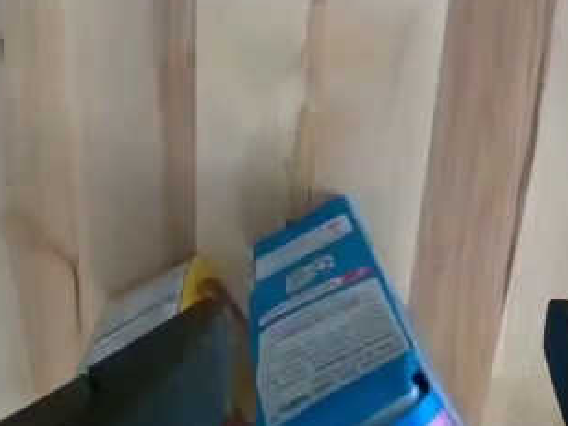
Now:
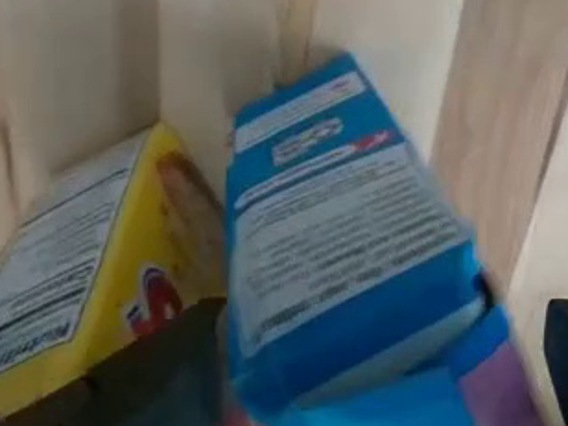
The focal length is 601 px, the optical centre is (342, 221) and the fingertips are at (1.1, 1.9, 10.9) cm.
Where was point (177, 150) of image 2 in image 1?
[212, 277]
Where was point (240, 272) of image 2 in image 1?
[264, 373]
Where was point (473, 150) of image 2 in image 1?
[447, 263]
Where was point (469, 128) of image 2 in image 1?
[442, 246]
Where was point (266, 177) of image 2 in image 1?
[280, 302]
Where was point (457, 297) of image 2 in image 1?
[403, 388]
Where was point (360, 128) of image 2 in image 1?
[347, 264]
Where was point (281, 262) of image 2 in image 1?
[292, 366]
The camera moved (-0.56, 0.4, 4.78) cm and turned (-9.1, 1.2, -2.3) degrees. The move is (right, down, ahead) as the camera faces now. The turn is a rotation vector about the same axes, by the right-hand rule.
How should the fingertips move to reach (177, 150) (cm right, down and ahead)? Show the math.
Same point in image 1: (212, 277)
Lens distortion: small
Without the rotation = (212, 277) rotated by (9.1, -1.2, 2.3) degrees = (199, 176)
Disparity in y = 176 - 150 = 26 px
Pixels from centre = 176 - 221 = -45 px
Depth = (focal length * move down - pixels from centre * move ahead) / disparity = (601 * 0.4 - (-45) * 4.78) / 26 = (240.4 - (-215.1)) / 26 = 455.5 / 26 = 17.5 cm
Right of the camera = (x - centre x) * depth / focal length = (177 - 342) * 17.5 / 601 = -4.8 cm
Down from the camera = (y - centre y) * depth / focal length = (150 - 221) * 17.5 / 601 = -2.1 cm
From the fingertips = (right, down, depth) - fingertips = (-4.8, -2.1, 17.5) - (1.1, 1.9, 10.9) = (-5.9, -4.0, 6.6) cm
Would the fingertips close on that exact spot? no
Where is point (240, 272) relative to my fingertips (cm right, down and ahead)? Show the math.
Same point in image 1: (264, 373)
Lens distortion: small
Without the rotation = (264, 373) rotated by (9.1, -1.2, 2.3) degrees = (249, 271)
Disparity in x = 249 - 240 = 9 px, too small to triangulate
Depth ≈ 10.1 cm
Right of the camera = (x - centre x) * depth / focal length = (240 - 342) * 10.1 / 601 = -1.7 cm
Down from the camera = (y - centre y) * depth / focal length = (272 - 221) * 10.1 / 601 = 0.9 cm
From the fingertips = (right, down, depth) - fingertips = (-1.7, 0.9, 10.1) - (1.1, 1.9, 10.9) = (-2.8, -1.0, -0.8) cm
Would the fingertips close on that exact spot? maybe
